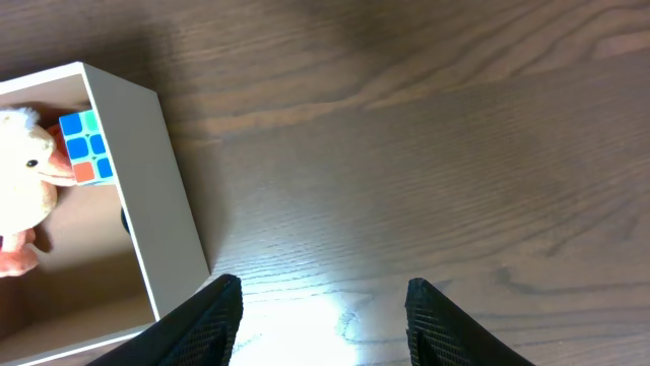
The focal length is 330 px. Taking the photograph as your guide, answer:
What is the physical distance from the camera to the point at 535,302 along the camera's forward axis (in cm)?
32.6

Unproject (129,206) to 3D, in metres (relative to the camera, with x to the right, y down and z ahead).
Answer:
(-0.128, 0.017, 0.218)

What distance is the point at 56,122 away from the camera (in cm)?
29.1

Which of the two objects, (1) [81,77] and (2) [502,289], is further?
(2) [502,289]

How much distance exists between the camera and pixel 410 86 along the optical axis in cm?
31.2

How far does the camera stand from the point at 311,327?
32.6 centimetres

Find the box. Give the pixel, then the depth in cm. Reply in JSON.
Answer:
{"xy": [152, 193], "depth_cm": 25.2}

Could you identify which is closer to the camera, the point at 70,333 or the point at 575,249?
the point at 70,333

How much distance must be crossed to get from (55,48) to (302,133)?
247mm

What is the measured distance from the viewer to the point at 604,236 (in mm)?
321

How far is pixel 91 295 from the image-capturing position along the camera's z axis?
32.1 centimetres

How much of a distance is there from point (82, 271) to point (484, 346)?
37.4cm

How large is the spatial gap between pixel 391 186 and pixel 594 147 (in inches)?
7.91

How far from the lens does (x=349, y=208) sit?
1.048ft

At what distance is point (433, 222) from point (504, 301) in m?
0.108

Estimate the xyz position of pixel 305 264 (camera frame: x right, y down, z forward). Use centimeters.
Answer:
(-1.6, 8.1, 32.2)

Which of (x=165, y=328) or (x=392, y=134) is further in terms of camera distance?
(x=392, y=134)

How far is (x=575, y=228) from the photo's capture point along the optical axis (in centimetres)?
32.1
